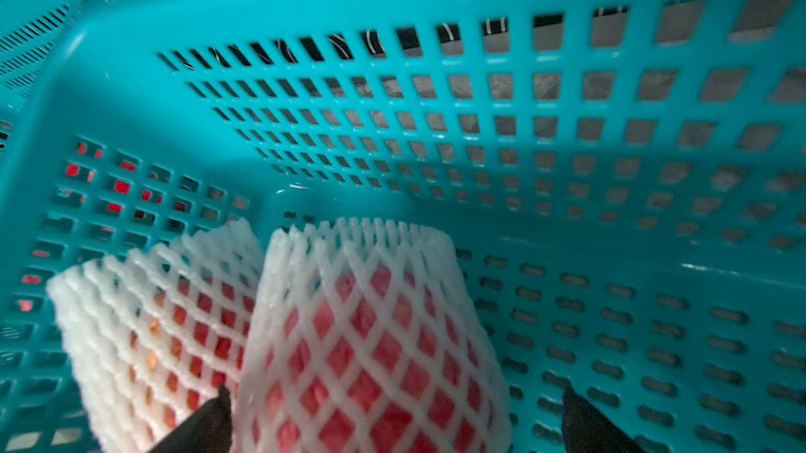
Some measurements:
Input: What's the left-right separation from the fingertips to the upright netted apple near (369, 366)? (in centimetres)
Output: Measured left/right from the fingertips, the upright netted apple near (369, 366) sits 0.8 cm to the left.
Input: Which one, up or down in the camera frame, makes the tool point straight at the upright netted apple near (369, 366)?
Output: Going by the hand-eye camera, the hand must shift toward the upright netted apple near (369, 366) up.
